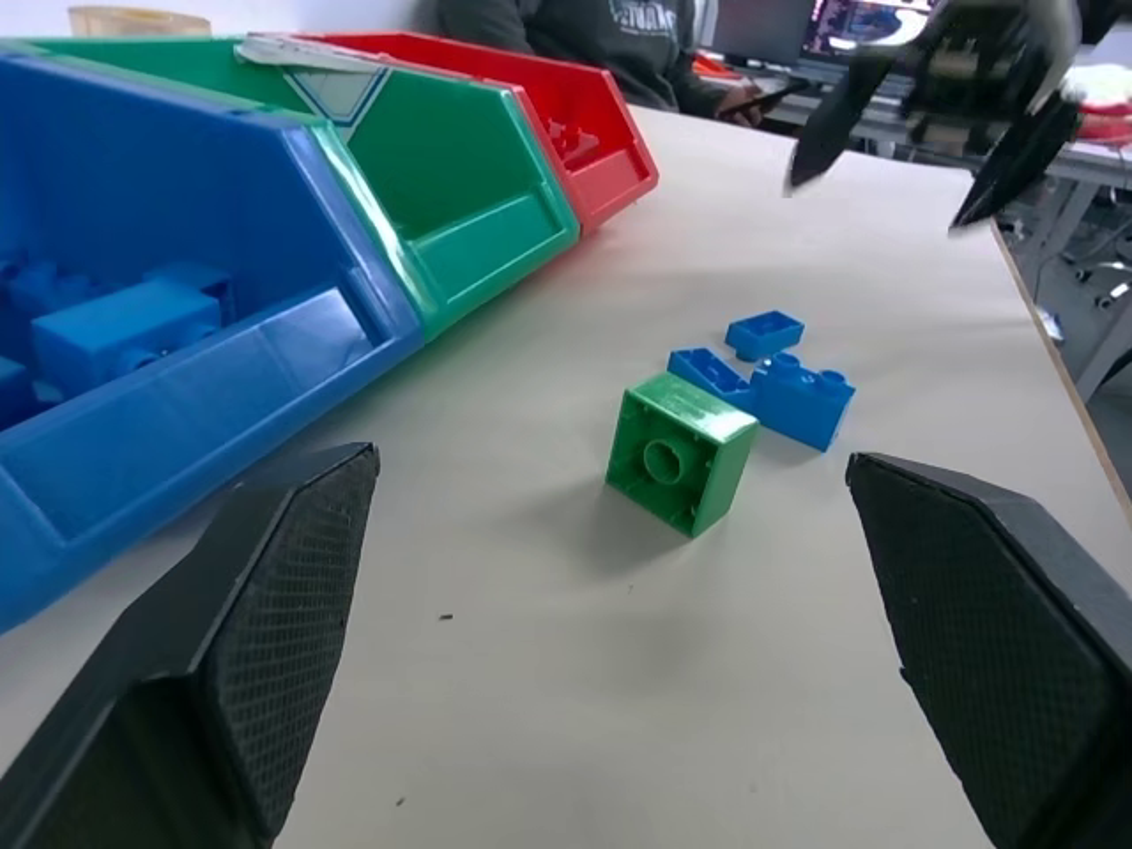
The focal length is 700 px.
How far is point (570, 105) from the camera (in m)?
0.37
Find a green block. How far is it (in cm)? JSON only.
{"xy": [681, 443], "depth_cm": 17.1}
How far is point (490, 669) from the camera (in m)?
0.14
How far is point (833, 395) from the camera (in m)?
0.22
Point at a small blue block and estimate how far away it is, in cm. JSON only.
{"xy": [764, 335], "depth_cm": 26.2}
